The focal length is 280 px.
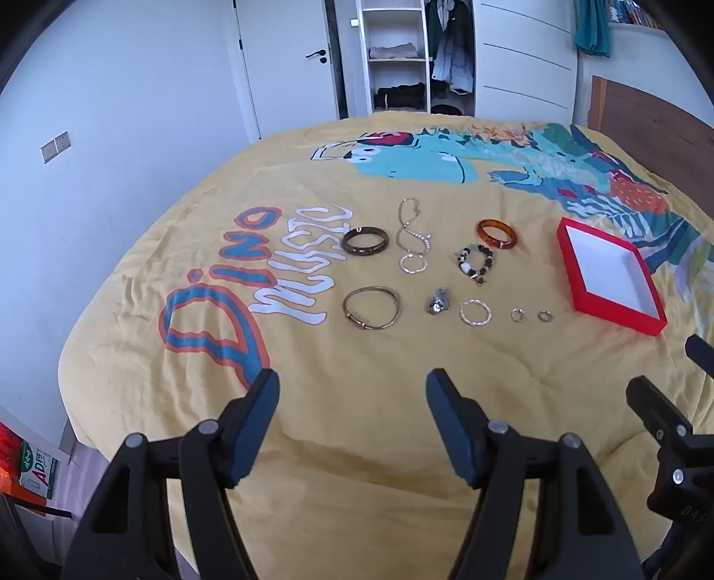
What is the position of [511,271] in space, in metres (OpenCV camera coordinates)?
(0.238, -0.044, 0.363)

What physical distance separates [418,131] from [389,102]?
89.0 cm

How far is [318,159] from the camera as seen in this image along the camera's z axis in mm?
738

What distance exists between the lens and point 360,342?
299mm

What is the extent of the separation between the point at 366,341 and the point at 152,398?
0.285 metres

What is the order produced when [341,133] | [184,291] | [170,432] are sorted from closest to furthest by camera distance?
[170,432]
[184,291]
[341,133]

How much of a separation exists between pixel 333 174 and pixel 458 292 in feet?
1.503

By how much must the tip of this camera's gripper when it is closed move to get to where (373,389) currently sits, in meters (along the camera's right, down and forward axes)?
(0.020, 0.053, 0.128)

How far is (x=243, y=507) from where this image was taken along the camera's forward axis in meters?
0.179

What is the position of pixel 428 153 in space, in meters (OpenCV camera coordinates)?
(0.223, -0.434, 0.705)

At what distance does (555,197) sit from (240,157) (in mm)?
1112

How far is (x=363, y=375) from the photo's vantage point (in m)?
0.271

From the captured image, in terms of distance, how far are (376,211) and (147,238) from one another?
604 mm

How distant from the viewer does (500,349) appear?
0.920 ft

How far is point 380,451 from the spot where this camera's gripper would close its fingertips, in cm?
13.5

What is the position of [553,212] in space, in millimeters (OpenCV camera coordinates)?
(433, -191, 455)

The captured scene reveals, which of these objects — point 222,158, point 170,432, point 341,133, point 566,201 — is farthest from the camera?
point 222,158

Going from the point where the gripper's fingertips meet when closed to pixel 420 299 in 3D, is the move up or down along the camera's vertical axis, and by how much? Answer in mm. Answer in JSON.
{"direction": "up", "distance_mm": 36}

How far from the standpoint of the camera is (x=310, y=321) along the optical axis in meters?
0.324

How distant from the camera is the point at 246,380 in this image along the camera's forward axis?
27.5 cm

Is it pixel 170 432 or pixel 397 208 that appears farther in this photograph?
pixel 397 208

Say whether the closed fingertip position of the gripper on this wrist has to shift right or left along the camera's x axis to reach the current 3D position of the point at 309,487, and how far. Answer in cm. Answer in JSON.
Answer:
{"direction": "left", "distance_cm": 3.6}

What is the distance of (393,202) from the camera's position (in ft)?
1.681

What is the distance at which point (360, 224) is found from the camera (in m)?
0.470

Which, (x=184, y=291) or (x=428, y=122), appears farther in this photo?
(x=428, y=122)

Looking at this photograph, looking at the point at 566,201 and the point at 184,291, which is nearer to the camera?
the point at 184,291

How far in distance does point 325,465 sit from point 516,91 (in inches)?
77.61
